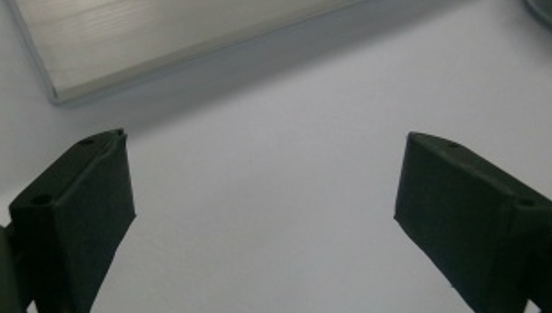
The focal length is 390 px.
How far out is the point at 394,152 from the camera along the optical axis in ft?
0.889

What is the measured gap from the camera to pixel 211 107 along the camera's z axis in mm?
262

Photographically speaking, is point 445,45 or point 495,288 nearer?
point 495,288

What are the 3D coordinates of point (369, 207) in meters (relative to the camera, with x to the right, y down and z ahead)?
(0.056, 0.031, 0.243)

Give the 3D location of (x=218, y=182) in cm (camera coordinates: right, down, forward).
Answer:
(-3.5, 1.6, 23.2)

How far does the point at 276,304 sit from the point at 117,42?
0.199 meters

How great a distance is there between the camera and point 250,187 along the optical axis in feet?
0.769

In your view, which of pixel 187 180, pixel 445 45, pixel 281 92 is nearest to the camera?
pixel 187 180

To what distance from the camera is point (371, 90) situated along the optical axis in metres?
0.298

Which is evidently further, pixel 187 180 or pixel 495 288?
pixel 187 180

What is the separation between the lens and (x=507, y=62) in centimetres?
34.5

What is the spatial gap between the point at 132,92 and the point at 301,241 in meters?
0.148

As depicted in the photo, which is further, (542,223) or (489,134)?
(489,134)

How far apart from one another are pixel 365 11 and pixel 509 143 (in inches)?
6.13

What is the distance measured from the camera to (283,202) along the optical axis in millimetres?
233

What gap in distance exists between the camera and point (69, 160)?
0.276 ft

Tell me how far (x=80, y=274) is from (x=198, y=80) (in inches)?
8.40

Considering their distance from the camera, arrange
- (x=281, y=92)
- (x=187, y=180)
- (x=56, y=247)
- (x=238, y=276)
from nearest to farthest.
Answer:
(x=56, y=247), (x=238, y=276), (x=187, y=180), (x=281, y=92)

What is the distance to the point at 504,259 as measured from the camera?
80 millimetres

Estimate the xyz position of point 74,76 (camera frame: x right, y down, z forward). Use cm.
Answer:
(-12.9, -5.1, 23.9)

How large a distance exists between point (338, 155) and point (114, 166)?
0.186 m

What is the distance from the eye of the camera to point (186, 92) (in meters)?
0.265

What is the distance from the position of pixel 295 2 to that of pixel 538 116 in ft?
0.673
